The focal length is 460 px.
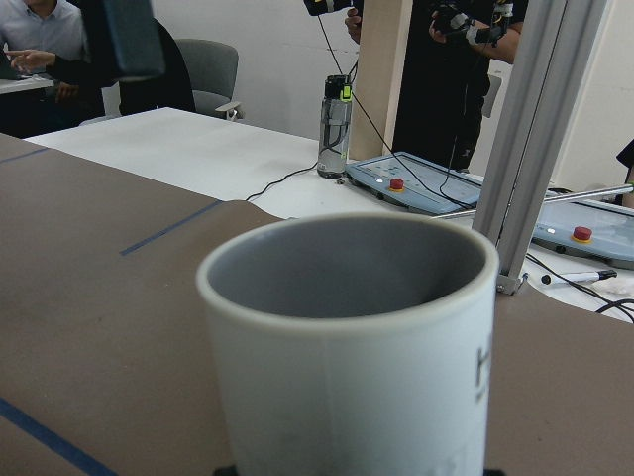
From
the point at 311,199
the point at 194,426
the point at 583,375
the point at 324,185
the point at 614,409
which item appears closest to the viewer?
the point at 194,426

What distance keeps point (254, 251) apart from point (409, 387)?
7.1cm

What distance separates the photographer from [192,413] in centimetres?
35.6

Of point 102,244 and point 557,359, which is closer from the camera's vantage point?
point 557,359

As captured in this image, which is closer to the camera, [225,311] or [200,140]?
[225,311]

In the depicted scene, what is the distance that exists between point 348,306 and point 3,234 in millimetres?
580

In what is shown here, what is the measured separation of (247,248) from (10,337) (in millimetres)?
384

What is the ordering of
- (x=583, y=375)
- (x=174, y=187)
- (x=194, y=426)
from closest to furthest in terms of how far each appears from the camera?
(x=194, y=426)
(x=583, y=375)
(x=174, y=187)

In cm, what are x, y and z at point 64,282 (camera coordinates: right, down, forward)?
(-27.5, 5.0, 49.7)

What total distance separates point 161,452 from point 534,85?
0.436 metres

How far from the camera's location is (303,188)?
40.79 inches

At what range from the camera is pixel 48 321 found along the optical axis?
0.439m

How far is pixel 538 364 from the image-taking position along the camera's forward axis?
43.1cm

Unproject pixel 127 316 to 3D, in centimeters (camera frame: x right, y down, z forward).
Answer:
(-18.9, 8.0, 45.4)

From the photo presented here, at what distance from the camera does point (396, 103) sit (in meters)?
1.202

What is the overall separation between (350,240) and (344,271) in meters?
0.020

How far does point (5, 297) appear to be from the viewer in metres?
0.467

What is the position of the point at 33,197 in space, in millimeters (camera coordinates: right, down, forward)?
(-422, -57, 676)

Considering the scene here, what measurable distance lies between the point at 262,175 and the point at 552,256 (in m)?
0.645

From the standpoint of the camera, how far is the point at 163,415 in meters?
0.354

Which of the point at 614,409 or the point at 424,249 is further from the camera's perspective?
the point at 614,409

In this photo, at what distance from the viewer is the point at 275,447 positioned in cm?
9.2

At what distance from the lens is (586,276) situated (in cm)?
75.4
